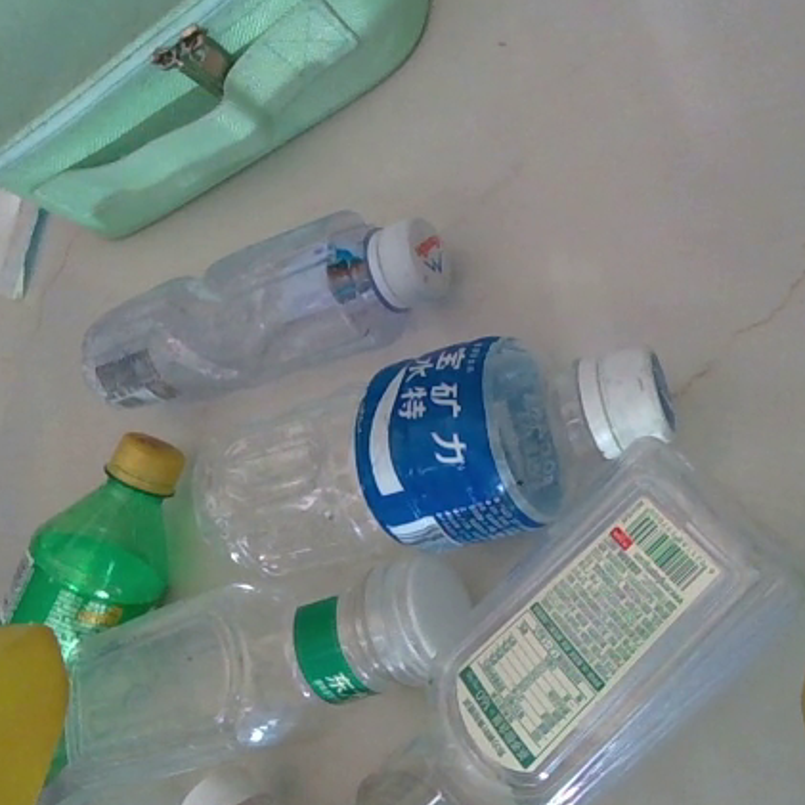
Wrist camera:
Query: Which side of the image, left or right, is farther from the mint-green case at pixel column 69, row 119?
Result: right
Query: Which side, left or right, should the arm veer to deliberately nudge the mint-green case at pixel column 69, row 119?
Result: left
